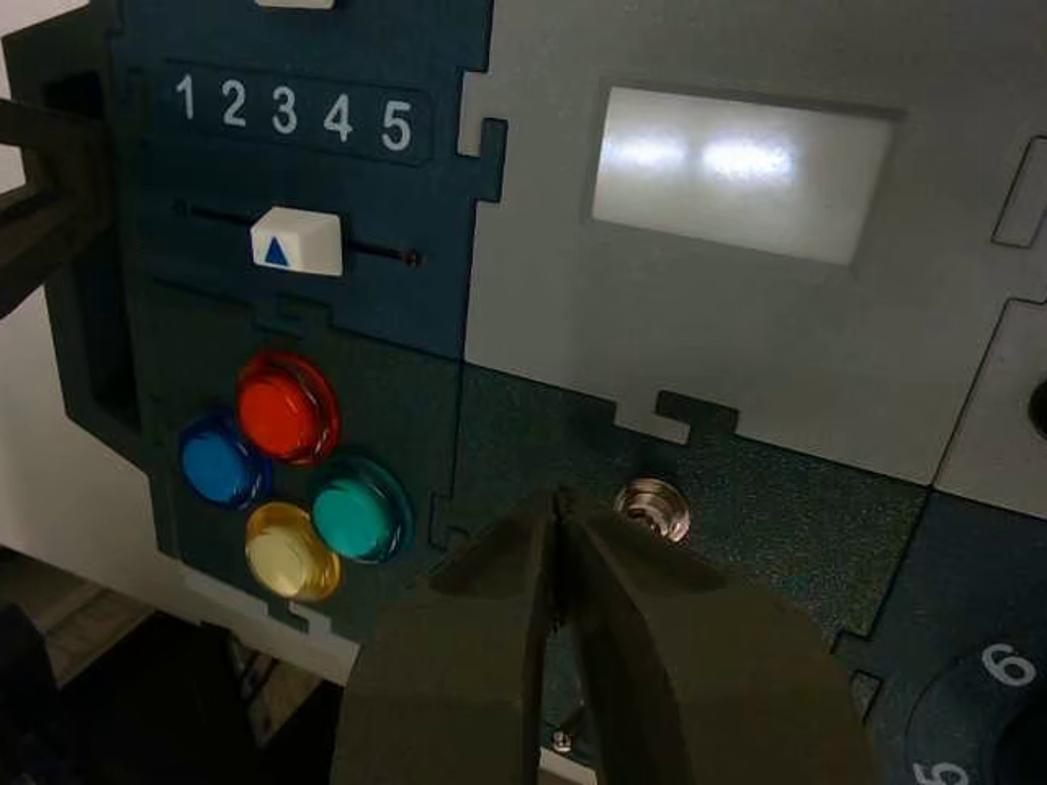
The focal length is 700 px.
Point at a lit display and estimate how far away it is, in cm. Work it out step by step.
Position in the image: (743, 172)
Edge pixels: (598, 144), (872, 194)
Size in the image = √((872 - 598)² + (194 - 144)²) = 279 px
Actual size ≈ 5.1 cm
Depth = focal length × actual size / size in the image = 700 × 5.1 / 279 = 12.8 cm
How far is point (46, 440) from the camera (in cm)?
38.5
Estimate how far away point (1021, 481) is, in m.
0.127
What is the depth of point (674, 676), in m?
0.071
